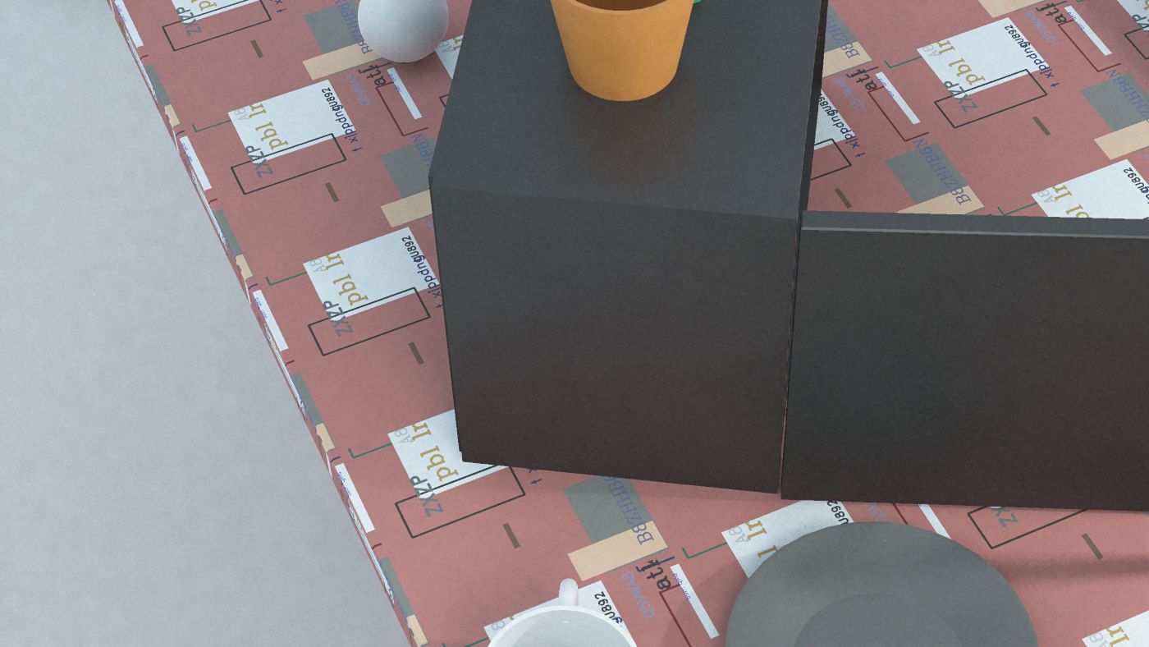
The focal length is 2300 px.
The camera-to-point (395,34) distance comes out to 166 cm.
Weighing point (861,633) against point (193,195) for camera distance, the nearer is point (861,633).
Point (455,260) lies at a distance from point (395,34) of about 39 cm.
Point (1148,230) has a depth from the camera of 124 cm.
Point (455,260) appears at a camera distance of 132 cm.
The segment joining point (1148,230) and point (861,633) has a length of 31 cm.
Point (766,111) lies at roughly 130 cm from the camera.
